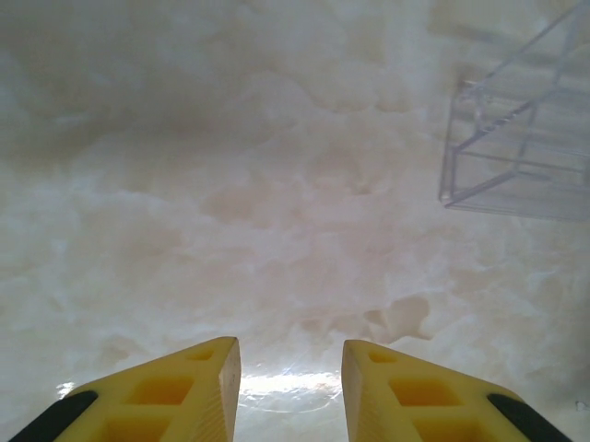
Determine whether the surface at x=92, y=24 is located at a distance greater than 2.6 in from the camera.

yes

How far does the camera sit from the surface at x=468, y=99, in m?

~0.20 m

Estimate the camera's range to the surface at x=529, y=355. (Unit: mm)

~231 mm

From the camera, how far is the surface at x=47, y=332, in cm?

~16 cm

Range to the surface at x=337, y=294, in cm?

~19 cm

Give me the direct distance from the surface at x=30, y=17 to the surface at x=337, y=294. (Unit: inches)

~7 in

